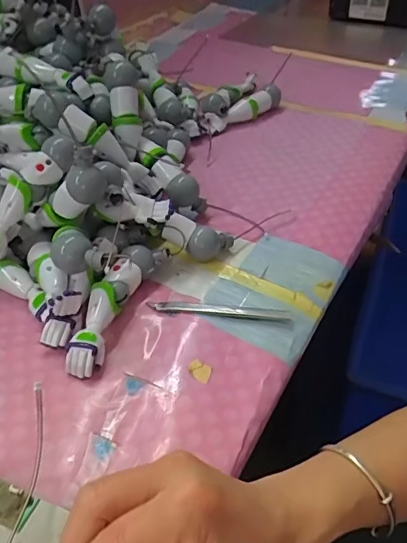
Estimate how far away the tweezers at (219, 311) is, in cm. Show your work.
Edge pixels: (148, 305), (291, 317)
Actual size across the line of sight ≈ 13.5 cm
Size in the image = √((291 − 148)² + (317 − 305)²) = 144 px
Focal length ≈ 490 px
Distance = focal length × actual size / size in the image = 490 × 13.5 / 144 = 45.9 cm
